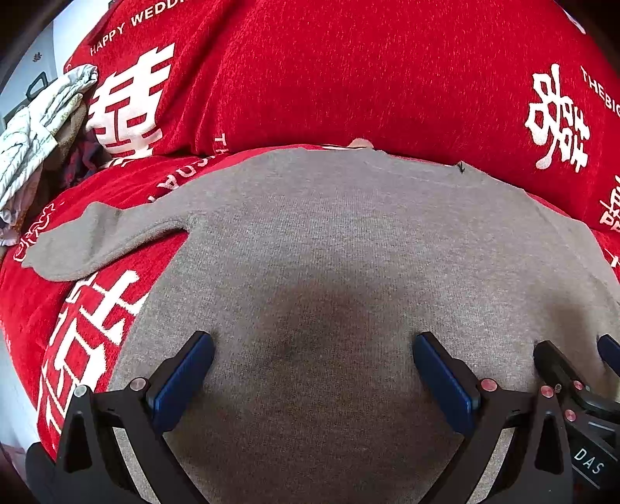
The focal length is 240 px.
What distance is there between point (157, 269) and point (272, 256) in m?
0.09

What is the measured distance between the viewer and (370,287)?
0.422 ft

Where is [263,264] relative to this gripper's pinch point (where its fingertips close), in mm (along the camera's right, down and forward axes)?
(-29, -35, 11)

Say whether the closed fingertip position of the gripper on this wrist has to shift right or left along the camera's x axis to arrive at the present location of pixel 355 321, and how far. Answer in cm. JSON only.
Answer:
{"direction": "right", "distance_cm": 2.2}

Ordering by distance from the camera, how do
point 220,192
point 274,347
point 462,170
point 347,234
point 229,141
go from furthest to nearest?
point 229,141, point 462,170, point 220,192, point 347,234, point 274,347

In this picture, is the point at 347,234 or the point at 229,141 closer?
the point at 347,234

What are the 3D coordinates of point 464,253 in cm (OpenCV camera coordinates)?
(10.8, -0.8, 14.6)

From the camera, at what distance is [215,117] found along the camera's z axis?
33.5 centimetres

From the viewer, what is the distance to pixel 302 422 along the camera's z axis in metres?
0.08

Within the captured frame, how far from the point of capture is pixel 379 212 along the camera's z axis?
181 mm

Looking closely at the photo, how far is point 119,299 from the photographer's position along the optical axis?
0.435ft

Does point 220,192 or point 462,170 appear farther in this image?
point 462,170

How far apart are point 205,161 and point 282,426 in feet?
1.34

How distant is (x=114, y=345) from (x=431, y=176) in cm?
33.7

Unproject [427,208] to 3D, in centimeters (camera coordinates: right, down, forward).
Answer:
(10.0, -4.9, 18.7)

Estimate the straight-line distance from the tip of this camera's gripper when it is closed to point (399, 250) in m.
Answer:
0.07

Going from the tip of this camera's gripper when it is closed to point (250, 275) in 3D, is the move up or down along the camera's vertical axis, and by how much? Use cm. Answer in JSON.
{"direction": "up", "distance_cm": 2.9}

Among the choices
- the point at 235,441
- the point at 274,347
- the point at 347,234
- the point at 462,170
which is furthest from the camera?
the point at 462,170

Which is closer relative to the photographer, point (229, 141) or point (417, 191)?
point (417, 191)

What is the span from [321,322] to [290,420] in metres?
0.05

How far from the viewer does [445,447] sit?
0.226 feet

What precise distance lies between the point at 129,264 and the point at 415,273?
8.56 inches

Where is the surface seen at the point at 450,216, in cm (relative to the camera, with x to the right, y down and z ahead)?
(12.0, -4.1, 17.9)

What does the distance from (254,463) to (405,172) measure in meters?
0.29

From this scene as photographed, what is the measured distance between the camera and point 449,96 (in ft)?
0.72

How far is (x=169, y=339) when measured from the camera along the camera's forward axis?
107 mm

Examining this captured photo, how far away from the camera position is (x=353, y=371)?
98 mm
